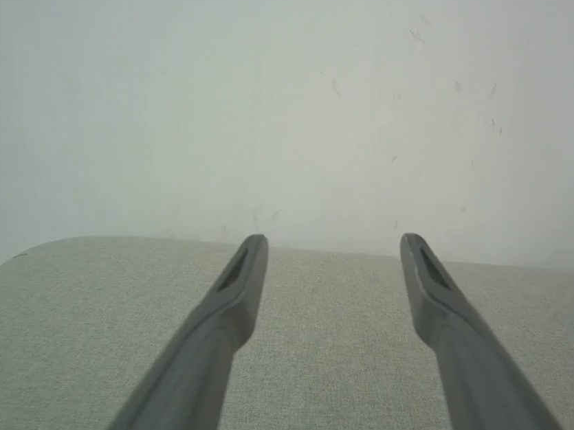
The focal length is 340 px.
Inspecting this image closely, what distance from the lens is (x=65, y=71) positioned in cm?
55.9

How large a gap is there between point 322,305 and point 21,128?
0.573 metres

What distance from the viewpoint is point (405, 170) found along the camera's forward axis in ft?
1.898

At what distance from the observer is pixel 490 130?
534mm

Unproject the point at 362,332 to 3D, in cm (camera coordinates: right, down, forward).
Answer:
(7.1, 11.2, 32.3)

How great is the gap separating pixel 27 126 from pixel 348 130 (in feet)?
1.703

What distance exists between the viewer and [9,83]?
22.60 inches

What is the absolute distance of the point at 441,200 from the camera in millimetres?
597

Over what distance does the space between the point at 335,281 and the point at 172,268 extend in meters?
0.192

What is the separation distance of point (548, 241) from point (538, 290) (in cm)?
28.9

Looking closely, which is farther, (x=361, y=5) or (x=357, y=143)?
(x=357, y=143)

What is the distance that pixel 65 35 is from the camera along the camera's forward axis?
537 mm

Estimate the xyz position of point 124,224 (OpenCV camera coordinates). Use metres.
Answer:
(-0.288, 0.017, 0.667)

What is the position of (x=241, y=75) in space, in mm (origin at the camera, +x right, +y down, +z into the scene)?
(-71, -218, 538)

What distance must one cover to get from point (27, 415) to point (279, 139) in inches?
17.41

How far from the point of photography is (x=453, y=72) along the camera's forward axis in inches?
19.79

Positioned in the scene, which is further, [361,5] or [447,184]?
[447,184]

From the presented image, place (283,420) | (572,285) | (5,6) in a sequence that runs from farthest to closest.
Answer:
1. (5,6)
2. (572,285)
3. (283,420)

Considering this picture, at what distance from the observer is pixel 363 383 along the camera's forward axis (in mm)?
272

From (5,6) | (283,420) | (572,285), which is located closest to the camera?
(283,420)

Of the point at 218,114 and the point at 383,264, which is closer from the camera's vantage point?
the point at 383,264

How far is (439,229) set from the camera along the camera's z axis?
24.50 inches

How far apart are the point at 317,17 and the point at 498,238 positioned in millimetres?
523
